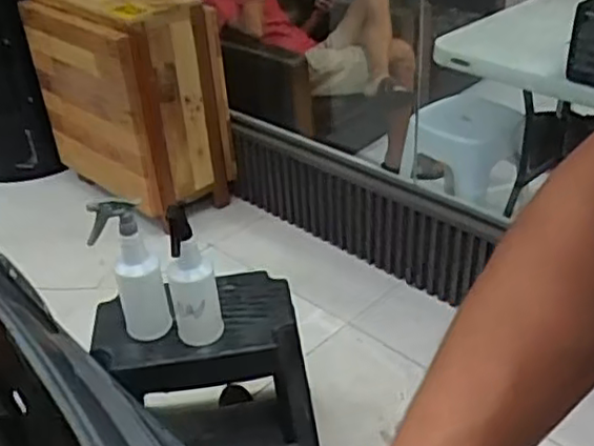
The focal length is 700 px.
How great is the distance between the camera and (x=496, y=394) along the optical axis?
1.096 ft

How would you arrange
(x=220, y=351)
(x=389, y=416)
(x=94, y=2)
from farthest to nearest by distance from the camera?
(x=94, y=2)
(x=389, y=416)
(x=220, y=351)

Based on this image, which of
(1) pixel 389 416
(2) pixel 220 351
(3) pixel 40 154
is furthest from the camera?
(3) pixel 40 154

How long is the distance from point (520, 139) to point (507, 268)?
1839mm

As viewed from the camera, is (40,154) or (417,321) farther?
(40,154)

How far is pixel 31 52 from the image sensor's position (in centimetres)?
242.9

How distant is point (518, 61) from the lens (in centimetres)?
166.2

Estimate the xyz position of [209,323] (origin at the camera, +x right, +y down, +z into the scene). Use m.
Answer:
(-0.165, 0.191, 1.351)

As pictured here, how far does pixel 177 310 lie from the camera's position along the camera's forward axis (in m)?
1.32

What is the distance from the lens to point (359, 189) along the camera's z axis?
205.9 centimetres

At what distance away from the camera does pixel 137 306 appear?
135.0 cm

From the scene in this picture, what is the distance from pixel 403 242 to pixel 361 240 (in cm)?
16.9

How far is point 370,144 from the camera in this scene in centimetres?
272.6

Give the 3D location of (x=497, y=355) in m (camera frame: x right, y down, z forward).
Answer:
(0.101, 0.066, 0.348)

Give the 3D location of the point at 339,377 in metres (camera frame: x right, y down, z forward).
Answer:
(0.108, 0.394, 1.797)

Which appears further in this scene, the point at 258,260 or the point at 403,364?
the point at 258,260

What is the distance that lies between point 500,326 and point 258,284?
114.6 cm

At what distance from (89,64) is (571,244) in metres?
2.07

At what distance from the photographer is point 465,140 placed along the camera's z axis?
2.03 meters

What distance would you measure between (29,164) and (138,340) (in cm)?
166.7

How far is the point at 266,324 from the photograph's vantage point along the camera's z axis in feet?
4.52

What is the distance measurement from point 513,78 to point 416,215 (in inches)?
18.53

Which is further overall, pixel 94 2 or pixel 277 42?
pixel 277 42
